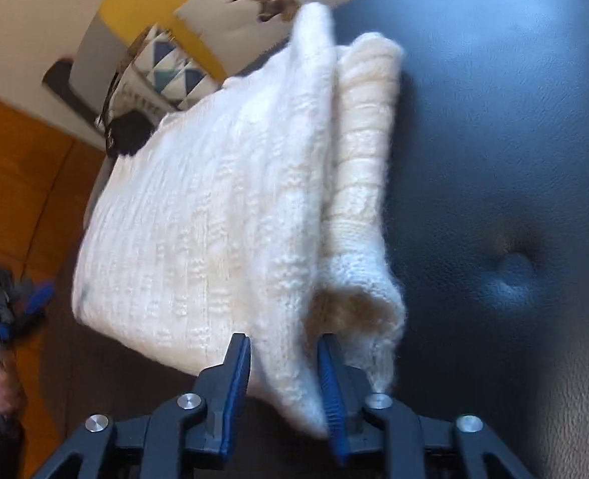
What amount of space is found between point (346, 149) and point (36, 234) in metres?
1.514

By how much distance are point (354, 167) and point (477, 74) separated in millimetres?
76

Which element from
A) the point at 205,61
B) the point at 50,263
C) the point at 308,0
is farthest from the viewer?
the point at 50,263

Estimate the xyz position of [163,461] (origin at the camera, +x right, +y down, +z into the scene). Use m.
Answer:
(-0.028, 0.047, 0.049)

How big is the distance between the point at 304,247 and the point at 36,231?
1.516 meters

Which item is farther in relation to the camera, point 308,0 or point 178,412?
point 308,0

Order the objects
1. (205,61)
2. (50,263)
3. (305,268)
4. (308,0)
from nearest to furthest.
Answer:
(305,268) → (308,0) → (205,61) → (50,263)

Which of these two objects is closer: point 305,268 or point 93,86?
point 305,268

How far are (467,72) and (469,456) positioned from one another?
0.479 ft

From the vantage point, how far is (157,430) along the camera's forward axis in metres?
0.059

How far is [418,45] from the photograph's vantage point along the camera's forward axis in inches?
5.32

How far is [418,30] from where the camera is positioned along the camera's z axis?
0.138m

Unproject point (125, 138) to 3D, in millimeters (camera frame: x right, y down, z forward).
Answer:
(-481, -300, 765)

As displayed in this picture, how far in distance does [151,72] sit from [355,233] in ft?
2.817

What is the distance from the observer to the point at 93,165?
139.8 centimetres

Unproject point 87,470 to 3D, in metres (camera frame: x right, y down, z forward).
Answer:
(-0.045, 0.049, 0.041)

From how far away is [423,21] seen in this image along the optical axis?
0.137 m

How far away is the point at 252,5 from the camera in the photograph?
546mm

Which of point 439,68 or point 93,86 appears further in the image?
point 93,86

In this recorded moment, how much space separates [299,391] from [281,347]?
1.6 cm

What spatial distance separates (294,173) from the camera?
11.8cm

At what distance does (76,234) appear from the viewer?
1227mm

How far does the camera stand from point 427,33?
0.132 metres
